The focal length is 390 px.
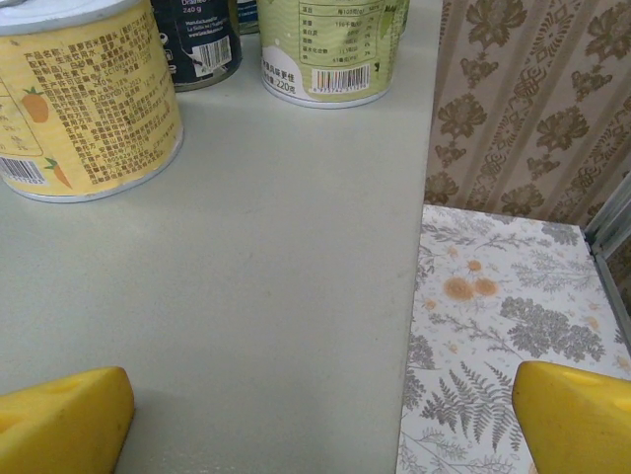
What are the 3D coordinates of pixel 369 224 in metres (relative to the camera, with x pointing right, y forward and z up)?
(0.019, 0.141, 0.004)

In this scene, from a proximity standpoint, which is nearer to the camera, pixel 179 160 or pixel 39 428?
pixel 39 428

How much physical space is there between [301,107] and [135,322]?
13.2 cm

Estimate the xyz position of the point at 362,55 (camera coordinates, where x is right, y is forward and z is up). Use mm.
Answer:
(21, 181, 85)

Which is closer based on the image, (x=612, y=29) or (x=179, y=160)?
(x=179, y=160)

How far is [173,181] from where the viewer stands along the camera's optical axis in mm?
155

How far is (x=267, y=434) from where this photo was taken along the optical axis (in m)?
0.093

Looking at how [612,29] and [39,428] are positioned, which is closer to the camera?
[39,428]

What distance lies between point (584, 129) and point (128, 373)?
642mm

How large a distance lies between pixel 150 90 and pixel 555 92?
550mm

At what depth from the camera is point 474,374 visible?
0.464 metres

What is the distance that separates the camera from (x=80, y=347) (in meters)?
0.106

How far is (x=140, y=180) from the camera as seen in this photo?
0.502 feet

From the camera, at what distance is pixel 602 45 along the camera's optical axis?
0.462m

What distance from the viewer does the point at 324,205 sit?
14.7cm

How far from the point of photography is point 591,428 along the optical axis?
2.70 inches

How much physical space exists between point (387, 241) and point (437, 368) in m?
0.387

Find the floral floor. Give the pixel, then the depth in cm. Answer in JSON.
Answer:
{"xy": [503, 325], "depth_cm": 51.1}
